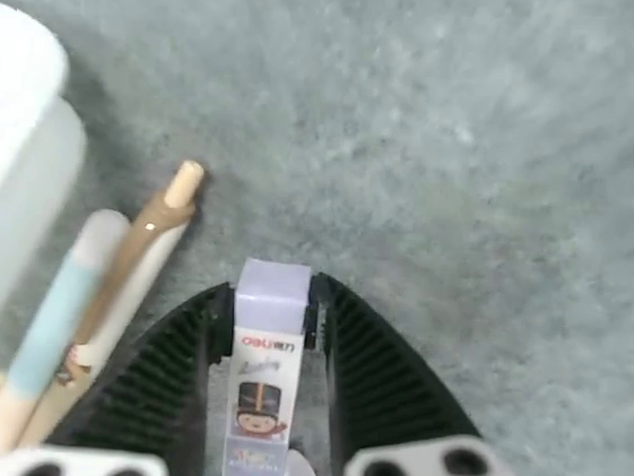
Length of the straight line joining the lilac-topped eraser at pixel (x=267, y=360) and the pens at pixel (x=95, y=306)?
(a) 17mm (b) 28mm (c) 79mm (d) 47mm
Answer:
d
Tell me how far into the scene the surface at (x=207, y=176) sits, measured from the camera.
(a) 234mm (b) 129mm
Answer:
b
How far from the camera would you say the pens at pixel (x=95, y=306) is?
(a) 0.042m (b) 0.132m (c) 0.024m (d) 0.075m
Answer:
b
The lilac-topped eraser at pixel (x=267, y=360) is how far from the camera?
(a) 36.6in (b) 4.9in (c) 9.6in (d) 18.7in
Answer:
b
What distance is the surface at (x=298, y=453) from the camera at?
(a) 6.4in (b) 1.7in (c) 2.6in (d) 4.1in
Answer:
a
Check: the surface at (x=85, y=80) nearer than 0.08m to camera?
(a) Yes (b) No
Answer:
b
